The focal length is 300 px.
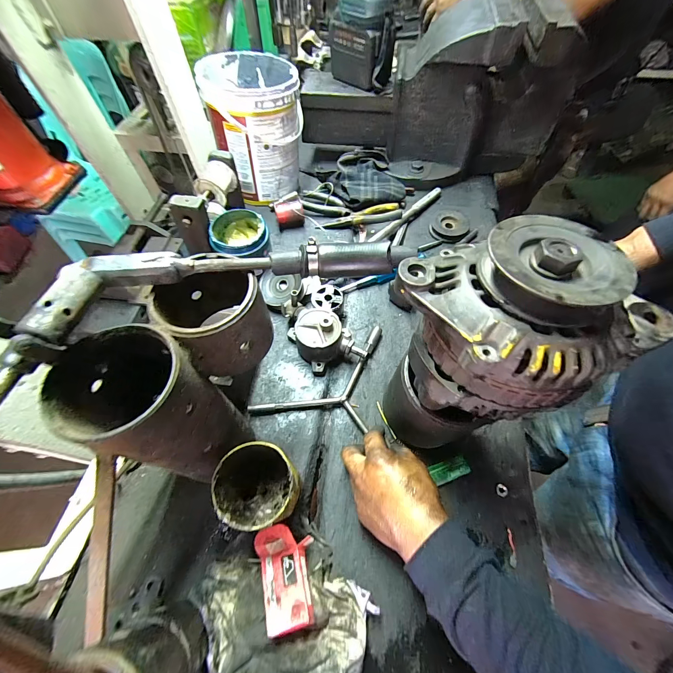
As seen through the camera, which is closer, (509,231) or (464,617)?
(509,231)

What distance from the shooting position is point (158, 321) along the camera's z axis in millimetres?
234

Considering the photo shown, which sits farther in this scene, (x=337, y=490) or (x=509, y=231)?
(x=337, y=490)

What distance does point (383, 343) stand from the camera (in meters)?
0.491

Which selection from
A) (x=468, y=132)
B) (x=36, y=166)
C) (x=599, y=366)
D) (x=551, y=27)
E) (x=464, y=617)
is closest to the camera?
(x=599, y=366)

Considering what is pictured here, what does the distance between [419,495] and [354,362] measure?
0.702 ft

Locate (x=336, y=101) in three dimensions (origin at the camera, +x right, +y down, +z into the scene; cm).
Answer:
(0.0, -48.0, 61.9)

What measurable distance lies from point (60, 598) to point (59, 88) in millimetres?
966

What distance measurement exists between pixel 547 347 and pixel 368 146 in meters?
0.658

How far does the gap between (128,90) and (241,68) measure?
865mm

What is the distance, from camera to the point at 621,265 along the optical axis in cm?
19.3

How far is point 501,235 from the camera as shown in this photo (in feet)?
0.686

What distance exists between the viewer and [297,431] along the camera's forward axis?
0.418 m

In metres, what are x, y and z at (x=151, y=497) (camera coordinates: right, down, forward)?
(-0.226, 0.197, 0.370)

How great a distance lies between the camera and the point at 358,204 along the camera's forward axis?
609 mm

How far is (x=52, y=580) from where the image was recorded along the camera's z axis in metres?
0.307

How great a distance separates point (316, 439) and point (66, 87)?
3.153ft

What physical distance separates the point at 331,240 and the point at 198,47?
41.50 inches

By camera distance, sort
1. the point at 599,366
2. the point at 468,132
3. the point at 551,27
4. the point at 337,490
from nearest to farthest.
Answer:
1. the point at 599,366
2. the point at 337,490
3. the point at 551,27
4. the point at 468,132

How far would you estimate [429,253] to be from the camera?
590mm

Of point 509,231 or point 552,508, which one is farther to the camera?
point 552,508

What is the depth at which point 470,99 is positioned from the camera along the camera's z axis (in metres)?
0.565

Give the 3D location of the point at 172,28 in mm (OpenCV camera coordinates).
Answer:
(-309, -580, 571)
